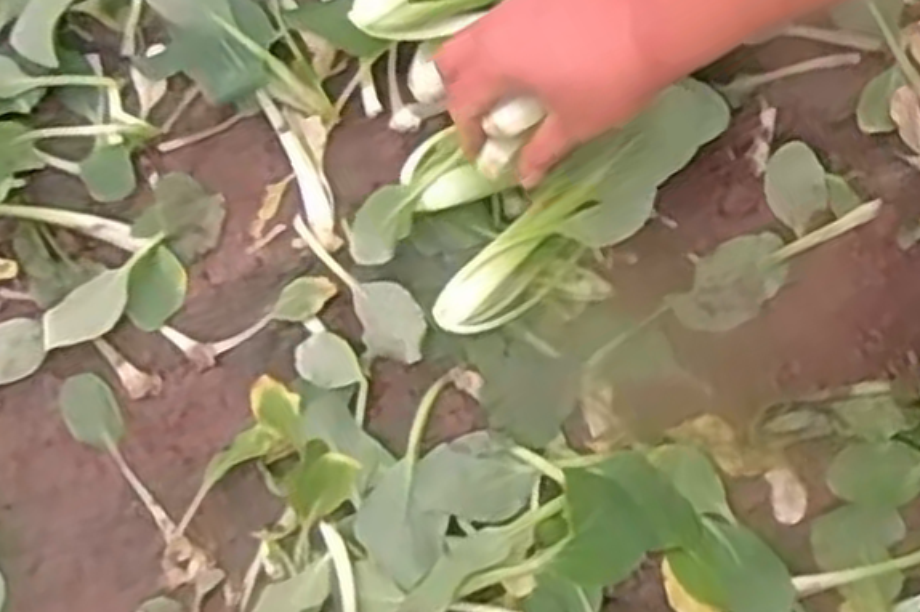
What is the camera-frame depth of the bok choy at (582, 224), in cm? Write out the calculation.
Edge pixels: (433, 321), (724, 102)
Real size parallel to the image plane ~ 20.8 cm
Size in pixels = sqrt((724 - 433)**2 + (321 - 102)**2) = 364 px
Focal length ~ 1120 px
Depth = focal length * real size / size in pixels = 1120 * 20.8 / 364 = 64.0 cm
